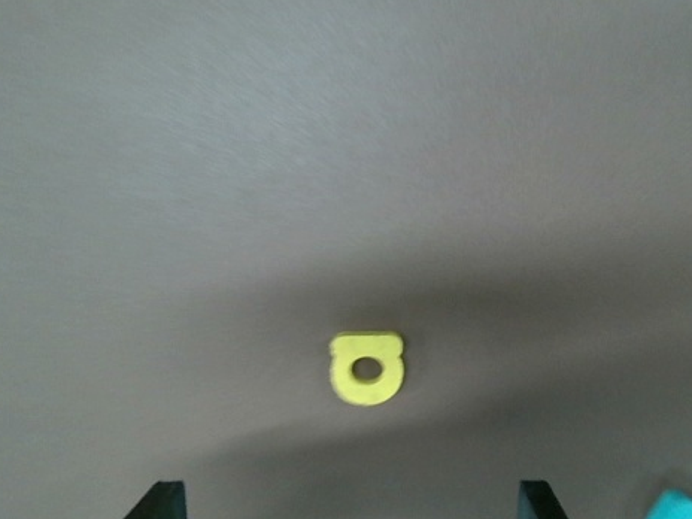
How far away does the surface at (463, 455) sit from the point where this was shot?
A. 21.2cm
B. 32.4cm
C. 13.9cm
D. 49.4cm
A
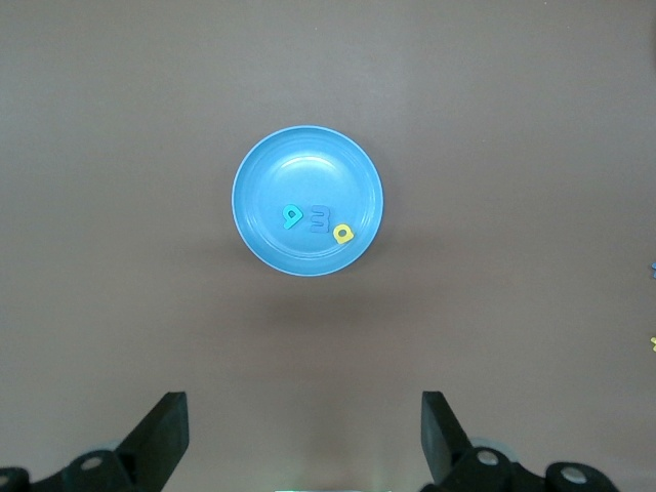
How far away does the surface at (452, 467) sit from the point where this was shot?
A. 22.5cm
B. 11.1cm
B
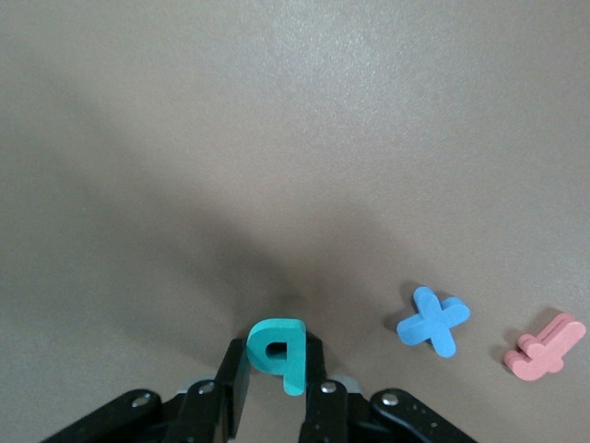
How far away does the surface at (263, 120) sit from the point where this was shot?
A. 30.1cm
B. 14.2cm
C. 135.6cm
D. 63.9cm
B
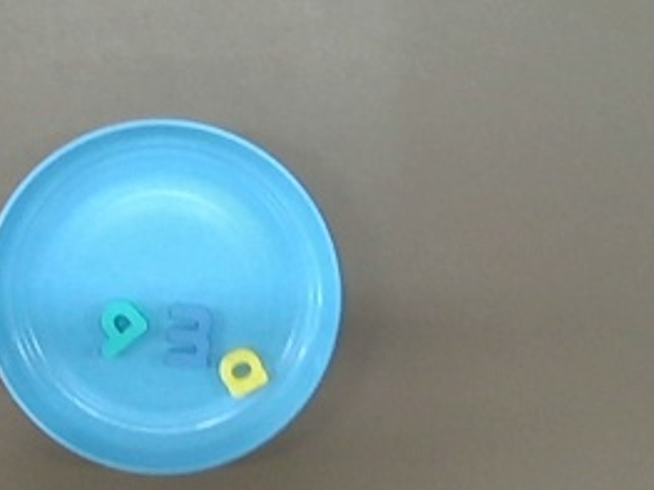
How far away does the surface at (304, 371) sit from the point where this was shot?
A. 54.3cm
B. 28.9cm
A
